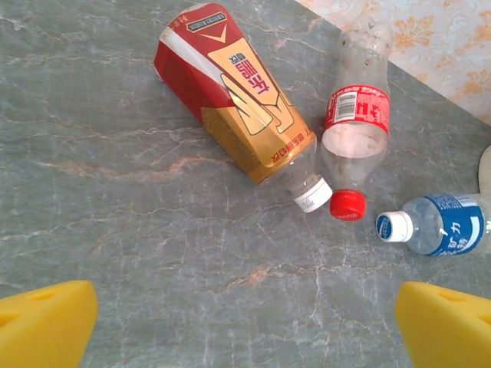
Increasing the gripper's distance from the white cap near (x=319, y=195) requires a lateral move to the left.
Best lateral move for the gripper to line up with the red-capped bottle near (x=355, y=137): right.
